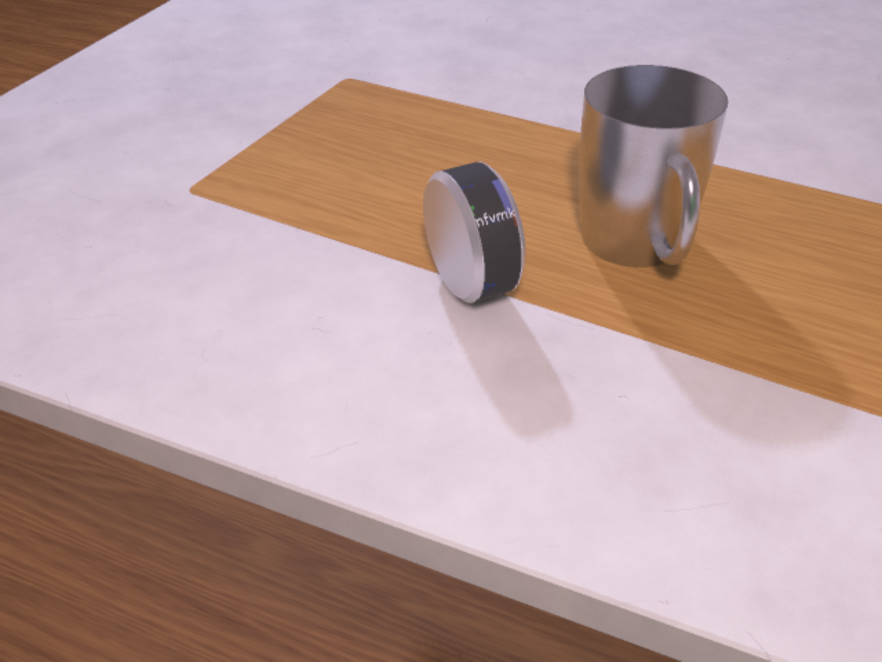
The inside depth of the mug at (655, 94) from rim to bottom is 10.5 cm.
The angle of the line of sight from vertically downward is 49 deg.
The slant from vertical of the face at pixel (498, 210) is 50 deg.
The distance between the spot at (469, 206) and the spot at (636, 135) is 11.0 cm.
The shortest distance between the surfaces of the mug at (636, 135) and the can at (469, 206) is 6.6 cm.
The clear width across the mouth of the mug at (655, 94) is 8.6 cm.
